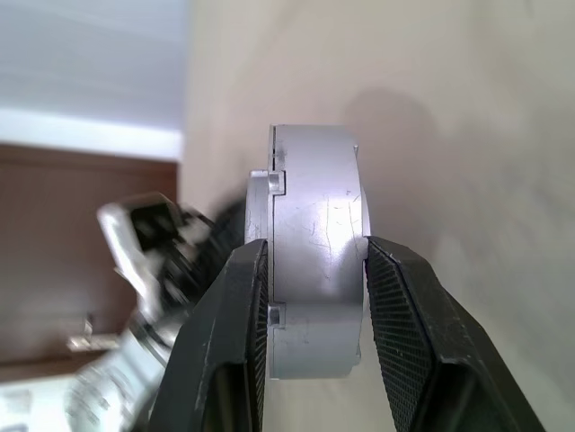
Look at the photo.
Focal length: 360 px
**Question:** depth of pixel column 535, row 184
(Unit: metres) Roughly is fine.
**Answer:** 0.10 m.

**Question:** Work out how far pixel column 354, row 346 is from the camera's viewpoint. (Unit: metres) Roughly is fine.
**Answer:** 0.10 m.

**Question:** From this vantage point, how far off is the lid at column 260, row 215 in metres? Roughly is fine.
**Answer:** 0.11 m.

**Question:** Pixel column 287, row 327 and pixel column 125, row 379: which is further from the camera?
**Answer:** Pixel column 125, row 379.

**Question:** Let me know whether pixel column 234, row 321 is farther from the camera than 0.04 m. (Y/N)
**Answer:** Y.

